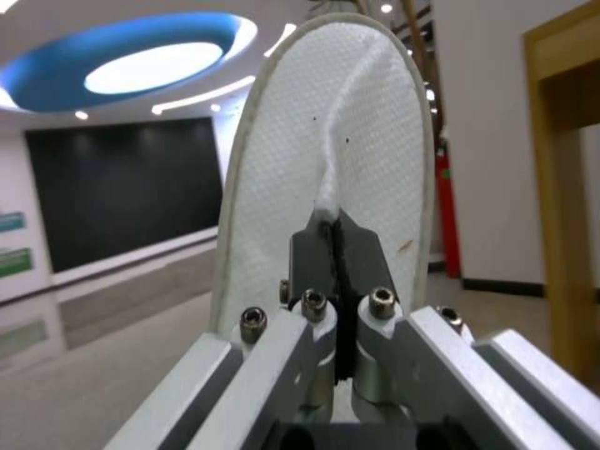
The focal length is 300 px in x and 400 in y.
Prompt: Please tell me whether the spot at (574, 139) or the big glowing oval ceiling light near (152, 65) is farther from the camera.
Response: The big glowing oval ceiling light near (152, 65).

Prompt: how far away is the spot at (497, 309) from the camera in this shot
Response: ~1.3 m.

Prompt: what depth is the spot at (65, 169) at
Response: ~5.9 m.

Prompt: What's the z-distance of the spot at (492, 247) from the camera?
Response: ~1.5 m.

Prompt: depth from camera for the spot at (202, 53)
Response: ~5.1 m.

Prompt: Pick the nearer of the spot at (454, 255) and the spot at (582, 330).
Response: The spot at (582, 330).

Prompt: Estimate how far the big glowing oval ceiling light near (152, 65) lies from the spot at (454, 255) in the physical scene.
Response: ~5.1 m.

